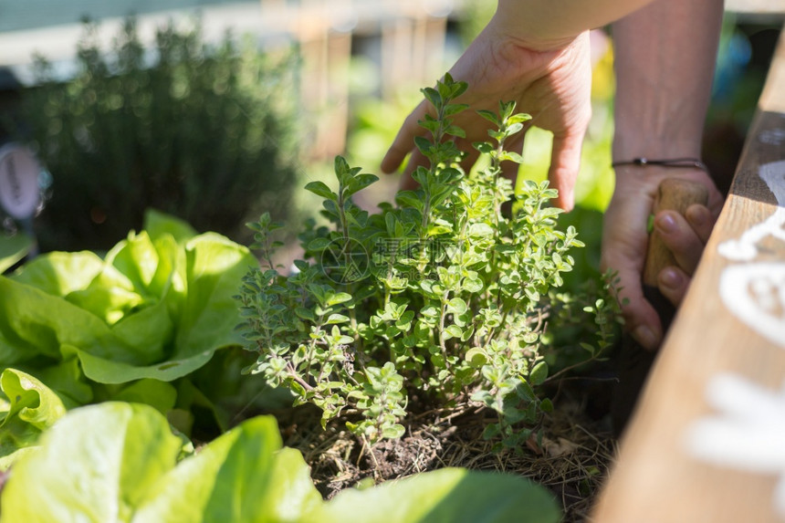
As the crow flies, the black beaded bracelet at (664,162) to the oregano plant at (421,291) is 26.6 centimeters.
The length of the black beaded bracelet at (664,162) is about 7.0 centimeters.
The real width of the oregano plant at (421,291) is roughly 20.1 centimeters.
